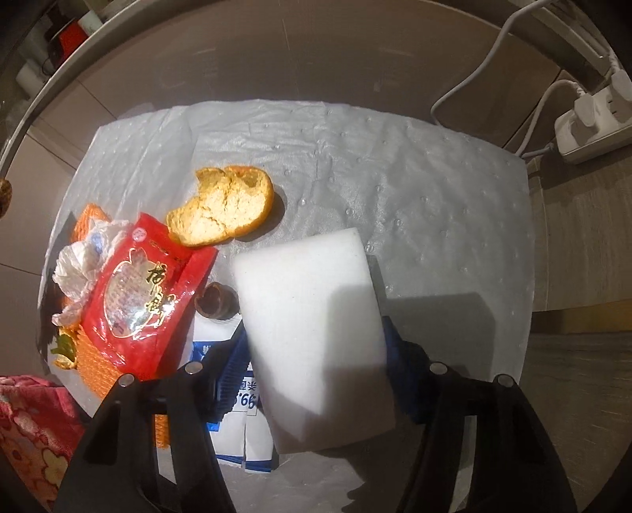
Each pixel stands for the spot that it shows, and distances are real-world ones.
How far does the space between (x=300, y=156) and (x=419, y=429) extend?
218 mm

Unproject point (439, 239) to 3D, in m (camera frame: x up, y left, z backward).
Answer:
(0.014, -0.086, -0.153)

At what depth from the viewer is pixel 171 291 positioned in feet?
0.481

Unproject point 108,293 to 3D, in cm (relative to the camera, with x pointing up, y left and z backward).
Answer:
(-2.6, 16.3, -13.9)

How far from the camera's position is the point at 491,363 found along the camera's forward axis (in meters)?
0.129

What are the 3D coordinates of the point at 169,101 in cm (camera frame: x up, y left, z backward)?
(27.9, 25.7, -30.2)

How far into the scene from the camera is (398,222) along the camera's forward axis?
158 mm

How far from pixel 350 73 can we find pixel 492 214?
8.52 inches

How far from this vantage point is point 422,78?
0.195 m

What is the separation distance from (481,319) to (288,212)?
0.156m

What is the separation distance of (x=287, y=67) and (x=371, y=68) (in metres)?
0.102

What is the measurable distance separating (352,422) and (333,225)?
118 millimetres

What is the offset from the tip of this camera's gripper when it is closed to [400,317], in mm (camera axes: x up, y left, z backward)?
(0, -52, -15)

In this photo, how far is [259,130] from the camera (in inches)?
7.31

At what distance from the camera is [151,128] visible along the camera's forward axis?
0.209 meters

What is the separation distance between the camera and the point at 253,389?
13.7cm

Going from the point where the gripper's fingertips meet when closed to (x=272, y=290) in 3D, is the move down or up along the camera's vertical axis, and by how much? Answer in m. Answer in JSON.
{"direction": "up", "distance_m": 0.023}

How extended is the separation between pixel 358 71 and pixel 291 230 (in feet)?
0.697

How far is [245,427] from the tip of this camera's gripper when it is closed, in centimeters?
8.9

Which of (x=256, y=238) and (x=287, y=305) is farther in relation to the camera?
(x=256, y=238)

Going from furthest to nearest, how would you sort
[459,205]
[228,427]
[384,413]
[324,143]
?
[324,143] → [459,205] → [228,427] → [384,413]

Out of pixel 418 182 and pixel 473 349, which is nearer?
pixel 473 349

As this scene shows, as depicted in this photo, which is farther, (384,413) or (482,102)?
(482,102)

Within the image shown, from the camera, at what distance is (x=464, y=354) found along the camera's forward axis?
13.4 cm

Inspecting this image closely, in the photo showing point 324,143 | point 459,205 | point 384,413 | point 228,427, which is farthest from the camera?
point 324,143

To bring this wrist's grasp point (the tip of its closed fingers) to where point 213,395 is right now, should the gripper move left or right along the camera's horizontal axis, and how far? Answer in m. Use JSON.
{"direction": "left", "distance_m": 0.035}

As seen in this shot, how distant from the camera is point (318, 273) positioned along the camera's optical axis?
0.107 m
